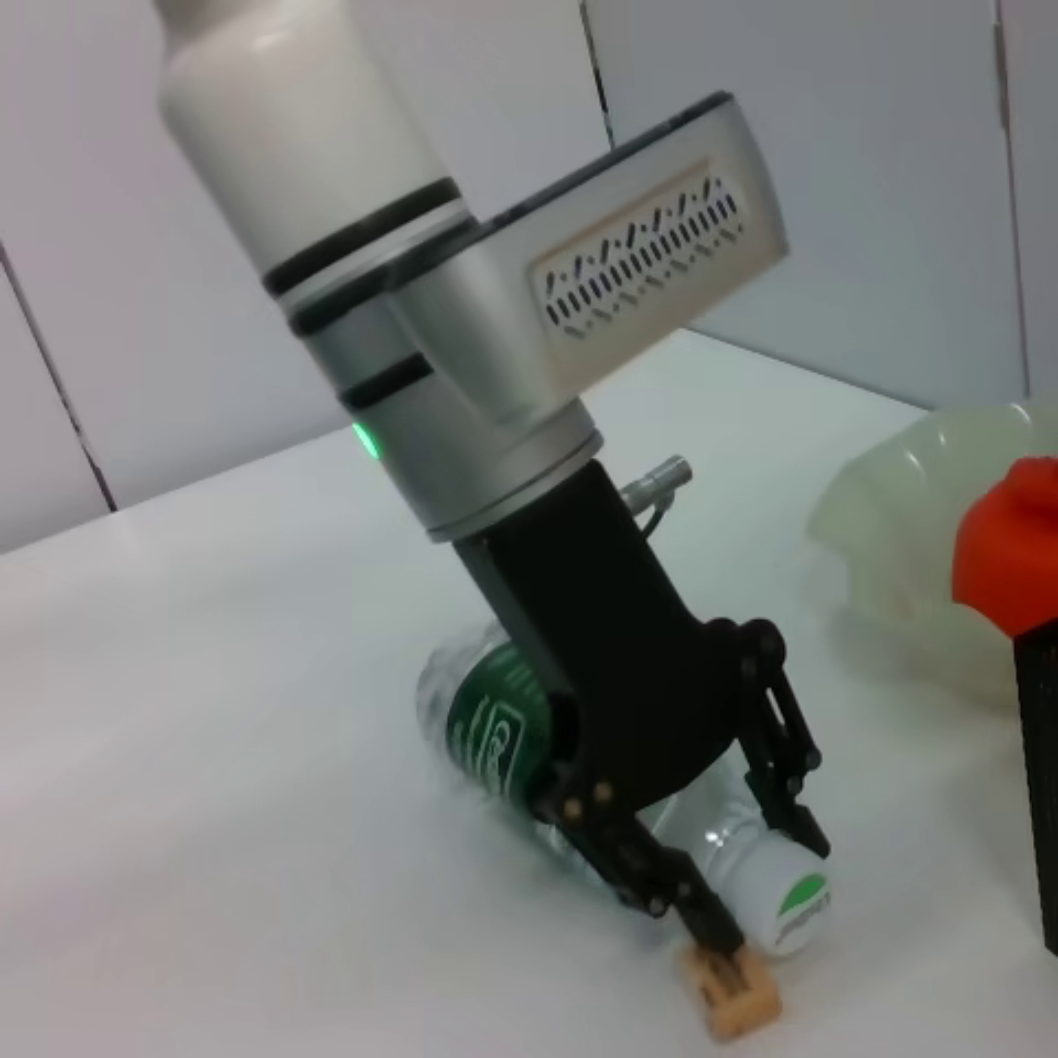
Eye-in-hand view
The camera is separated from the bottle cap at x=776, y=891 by 39 centimeters.
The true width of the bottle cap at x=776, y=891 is 3 centimeters.
